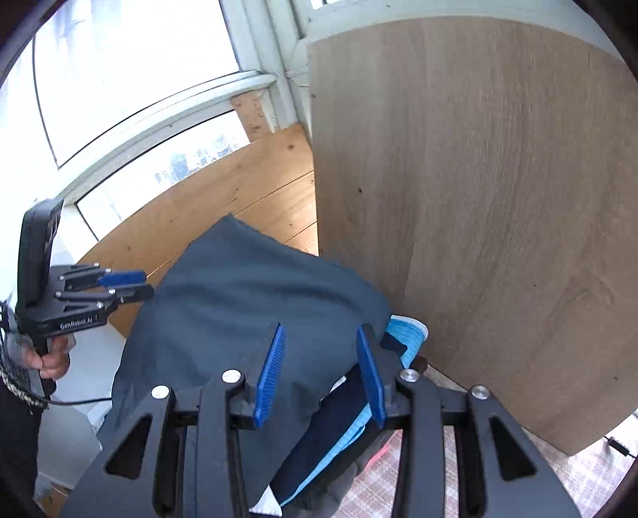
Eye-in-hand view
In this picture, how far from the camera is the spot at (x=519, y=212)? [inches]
5.3

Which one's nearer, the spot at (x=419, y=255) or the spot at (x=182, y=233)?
spot at (x=419, y=255)

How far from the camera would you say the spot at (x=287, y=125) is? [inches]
13.7

